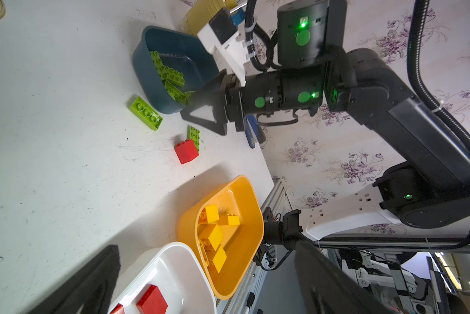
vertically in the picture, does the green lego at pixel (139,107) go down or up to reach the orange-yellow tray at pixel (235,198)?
Down.
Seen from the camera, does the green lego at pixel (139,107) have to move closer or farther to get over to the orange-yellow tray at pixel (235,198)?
Farther.
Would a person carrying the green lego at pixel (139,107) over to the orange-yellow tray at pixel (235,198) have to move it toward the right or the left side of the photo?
Right.
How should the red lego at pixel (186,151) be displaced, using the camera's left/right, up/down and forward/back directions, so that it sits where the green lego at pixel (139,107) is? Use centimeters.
Left by 8.6cm / up by 7.9cm / back by 3.6cm.
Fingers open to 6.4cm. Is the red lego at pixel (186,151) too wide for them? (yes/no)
No.
